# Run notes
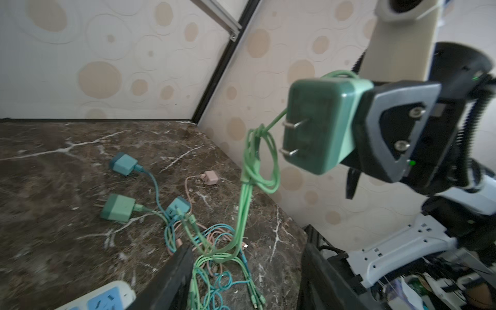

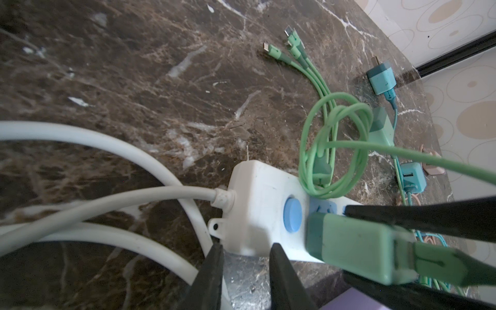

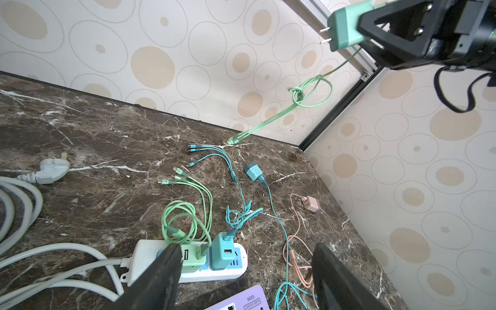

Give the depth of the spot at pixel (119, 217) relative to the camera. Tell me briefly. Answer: I'd say 11.4 in.
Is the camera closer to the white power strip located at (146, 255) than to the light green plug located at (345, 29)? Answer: No.
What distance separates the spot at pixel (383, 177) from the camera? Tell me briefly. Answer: It's about 26.7 in away.
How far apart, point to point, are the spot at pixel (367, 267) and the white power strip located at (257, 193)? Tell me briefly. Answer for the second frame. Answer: approx 2.4 in
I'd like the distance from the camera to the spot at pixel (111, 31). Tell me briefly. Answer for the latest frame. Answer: I'd estimate 15.3 in.
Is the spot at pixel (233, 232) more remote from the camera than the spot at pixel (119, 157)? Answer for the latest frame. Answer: No.
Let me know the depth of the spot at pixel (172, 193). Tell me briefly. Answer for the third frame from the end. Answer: 18.2 in, roughly.
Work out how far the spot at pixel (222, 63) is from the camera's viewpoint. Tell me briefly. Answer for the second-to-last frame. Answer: The spot at pixel (222, 63) sits about 5.6 in away.
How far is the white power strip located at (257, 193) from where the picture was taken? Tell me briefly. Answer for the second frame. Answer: It's 4.0 in away.
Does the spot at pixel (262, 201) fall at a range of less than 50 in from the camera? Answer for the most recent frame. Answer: Yes.
